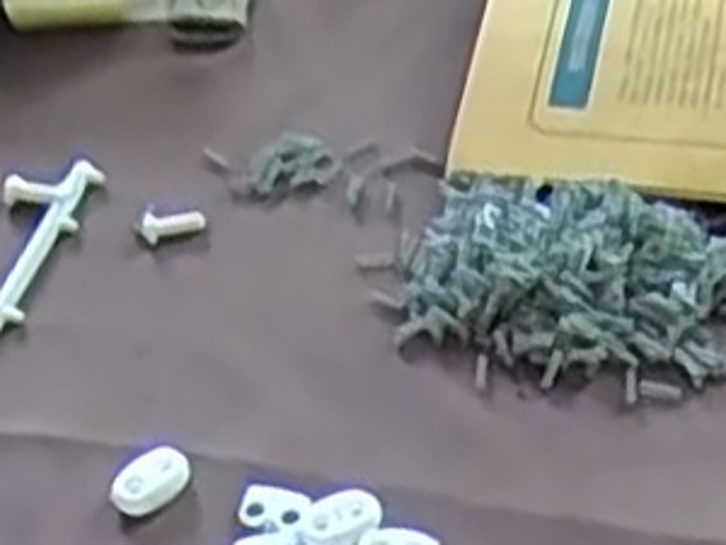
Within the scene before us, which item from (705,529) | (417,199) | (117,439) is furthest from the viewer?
(417,199)

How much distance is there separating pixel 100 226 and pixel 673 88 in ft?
0.635

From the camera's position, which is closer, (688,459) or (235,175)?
(688,459)

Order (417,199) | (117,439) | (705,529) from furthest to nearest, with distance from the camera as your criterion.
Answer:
(417,199)
(117,439)
(705,529)

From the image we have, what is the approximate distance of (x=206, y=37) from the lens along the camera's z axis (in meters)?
0.595

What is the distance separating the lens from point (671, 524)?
1.403 feet

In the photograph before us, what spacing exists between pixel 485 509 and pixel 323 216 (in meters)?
0.127

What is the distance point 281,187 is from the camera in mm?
535

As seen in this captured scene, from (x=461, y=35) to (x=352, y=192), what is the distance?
83 millimetres

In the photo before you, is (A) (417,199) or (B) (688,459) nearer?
(B) (688,459)

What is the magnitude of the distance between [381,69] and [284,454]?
6.68 inches

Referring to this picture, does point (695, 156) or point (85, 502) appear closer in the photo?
point (85, 502)

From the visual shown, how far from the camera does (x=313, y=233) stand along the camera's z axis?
51.8cm

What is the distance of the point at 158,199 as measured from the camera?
1.760 ft

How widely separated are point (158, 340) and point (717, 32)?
0.697 feet

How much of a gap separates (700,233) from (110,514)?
195 millimetres

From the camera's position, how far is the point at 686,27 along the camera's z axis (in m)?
0.544

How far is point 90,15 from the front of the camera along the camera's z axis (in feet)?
1.995

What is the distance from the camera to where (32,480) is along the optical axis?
461 mm

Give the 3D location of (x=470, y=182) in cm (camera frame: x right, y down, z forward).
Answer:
(3.4, -2.9, 51.6)

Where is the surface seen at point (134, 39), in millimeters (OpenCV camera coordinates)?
(-84, -86, 602)

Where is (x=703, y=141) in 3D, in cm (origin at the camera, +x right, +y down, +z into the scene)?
(10.9, -4.2, 51.3)

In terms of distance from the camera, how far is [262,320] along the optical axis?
0.494 meters
